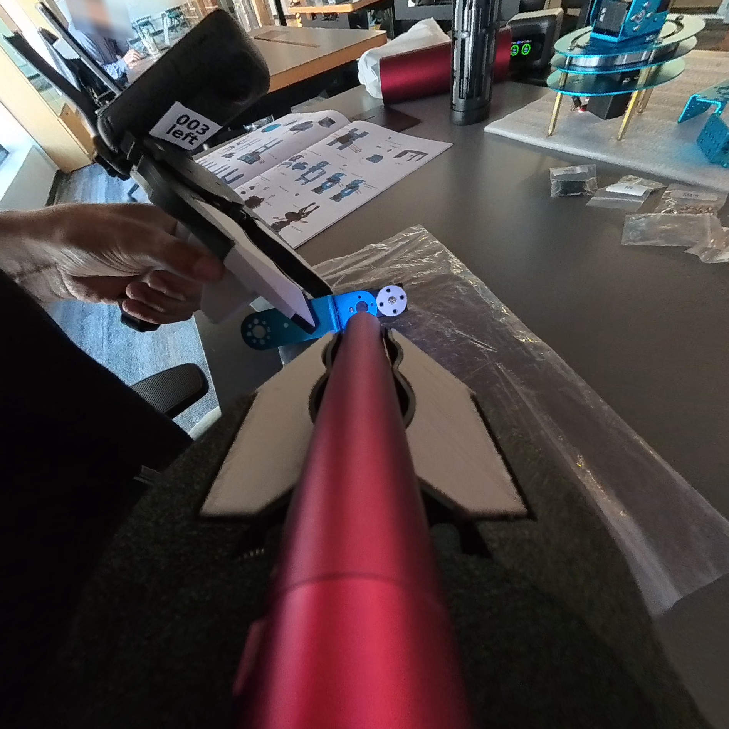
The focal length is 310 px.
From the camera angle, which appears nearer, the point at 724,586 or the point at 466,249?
the point at 724,586

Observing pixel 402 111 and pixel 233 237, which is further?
pixel 402 111

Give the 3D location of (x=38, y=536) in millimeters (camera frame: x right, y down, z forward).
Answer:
(-166, 88, 160)

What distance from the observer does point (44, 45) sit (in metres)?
2.493

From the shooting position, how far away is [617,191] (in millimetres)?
274

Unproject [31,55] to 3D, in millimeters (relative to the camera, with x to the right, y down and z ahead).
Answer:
(-1978, -1841, 1869)

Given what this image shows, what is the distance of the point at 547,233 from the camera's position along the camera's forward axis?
0.894 ft

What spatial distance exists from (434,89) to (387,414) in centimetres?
65.8

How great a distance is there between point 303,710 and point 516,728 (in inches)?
1.00

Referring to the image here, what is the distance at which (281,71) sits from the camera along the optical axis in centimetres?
87.3

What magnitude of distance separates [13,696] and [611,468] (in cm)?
29.7

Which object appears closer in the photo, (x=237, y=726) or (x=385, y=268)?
(x=237, y=726)

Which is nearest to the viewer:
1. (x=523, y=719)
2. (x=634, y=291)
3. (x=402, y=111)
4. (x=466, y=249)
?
(x=523, y=719)

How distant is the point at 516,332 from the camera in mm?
219

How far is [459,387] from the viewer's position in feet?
0.320

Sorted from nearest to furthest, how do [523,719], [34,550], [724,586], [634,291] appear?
1. [523,719]
2. [724,586]
3. [34,550]
4. [634,291]

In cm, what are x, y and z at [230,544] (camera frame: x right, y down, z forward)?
(-2.5, 3.4, 5.8)

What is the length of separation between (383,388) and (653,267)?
265mm

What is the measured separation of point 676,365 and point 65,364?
1.272ft

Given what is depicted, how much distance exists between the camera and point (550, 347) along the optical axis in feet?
0.679

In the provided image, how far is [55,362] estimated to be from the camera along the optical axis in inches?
8.01

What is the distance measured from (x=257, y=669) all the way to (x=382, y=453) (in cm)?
3.6

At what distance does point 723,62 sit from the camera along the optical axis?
0.379 metres
